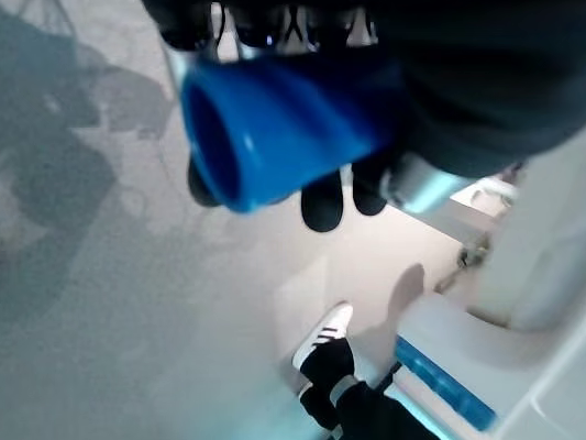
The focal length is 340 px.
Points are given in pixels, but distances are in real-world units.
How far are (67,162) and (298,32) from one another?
471mm

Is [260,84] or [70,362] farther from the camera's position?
[70,362]

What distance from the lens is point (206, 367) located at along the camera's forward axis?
0.858 meters

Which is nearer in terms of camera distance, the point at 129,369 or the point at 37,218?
the point at 37,218

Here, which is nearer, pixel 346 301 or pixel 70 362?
pixel 70 362

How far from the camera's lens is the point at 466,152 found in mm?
75

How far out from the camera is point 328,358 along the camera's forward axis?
1035 millimetres

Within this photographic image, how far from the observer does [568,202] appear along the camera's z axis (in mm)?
225

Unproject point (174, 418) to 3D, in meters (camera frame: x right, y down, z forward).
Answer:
(-0.300, 0.502, 0.871)

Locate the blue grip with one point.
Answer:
(277,134)

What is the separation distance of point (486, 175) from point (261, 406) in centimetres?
125.6

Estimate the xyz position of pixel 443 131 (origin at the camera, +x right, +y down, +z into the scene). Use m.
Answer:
(0.033, -0.019, 0.074)

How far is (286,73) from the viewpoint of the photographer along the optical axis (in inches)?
3.31

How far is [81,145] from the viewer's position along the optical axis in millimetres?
479

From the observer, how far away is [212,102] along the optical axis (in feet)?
0.268

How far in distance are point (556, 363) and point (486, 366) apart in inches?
2.69

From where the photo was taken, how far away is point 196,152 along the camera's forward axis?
9.3 centimetres

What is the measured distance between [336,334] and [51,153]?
2.913ft
